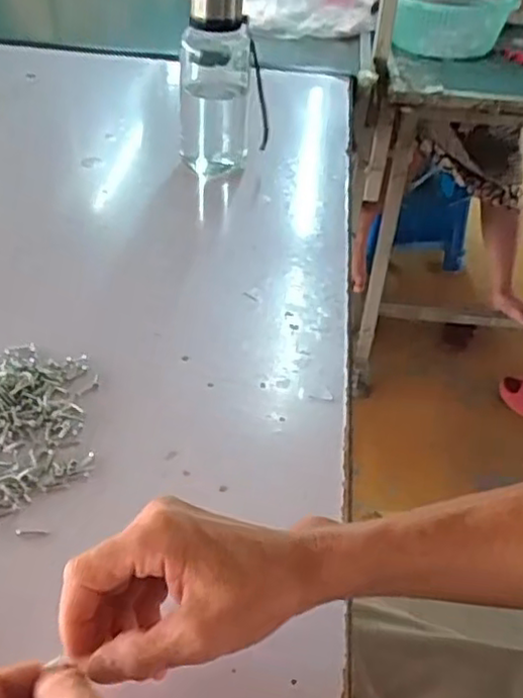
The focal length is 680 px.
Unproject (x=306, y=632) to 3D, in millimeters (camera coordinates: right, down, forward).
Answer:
(27, 168, 383)

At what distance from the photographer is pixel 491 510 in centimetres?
36.5

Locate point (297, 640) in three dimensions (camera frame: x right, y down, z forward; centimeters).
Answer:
(2.1, 17.1, 37.8)

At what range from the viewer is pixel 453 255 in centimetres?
246.7

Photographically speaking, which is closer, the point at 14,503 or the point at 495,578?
the point at 495,578

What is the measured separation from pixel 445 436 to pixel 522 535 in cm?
135.0

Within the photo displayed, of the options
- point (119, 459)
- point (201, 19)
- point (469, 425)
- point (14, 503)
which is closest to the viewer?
point (14, 503)

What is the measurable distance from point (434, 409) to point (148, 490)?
1306 mm

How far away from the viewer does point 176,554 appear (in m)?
0.31

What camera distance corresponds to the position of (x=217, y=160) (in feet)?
3.15

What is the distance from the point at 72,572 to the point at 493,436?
1.54m

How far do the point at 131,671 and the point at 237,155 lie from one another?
2.553 ft

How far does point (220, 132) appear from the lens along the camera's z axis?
3.065 feet

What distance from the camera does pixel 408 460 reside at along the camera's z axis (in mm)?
1629

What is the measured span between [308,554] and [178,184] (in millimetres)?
680

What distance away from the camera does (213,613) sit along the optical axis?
0.31 m

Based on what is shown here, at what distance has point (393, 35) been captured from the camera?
5.084 ft

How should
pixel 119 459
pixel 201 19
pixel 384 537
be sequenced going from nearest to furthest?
pixel 384 537
pixel 119 459
pixel 201 19

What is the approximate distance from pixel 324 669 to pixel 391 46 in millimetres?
1473

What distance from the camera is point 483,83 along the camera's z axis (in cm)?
142.7

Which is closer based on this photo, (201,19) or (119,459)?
(119,459)

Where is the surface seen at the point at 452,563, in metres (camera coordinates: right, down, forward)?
(0.101, 0.114, 0.350)
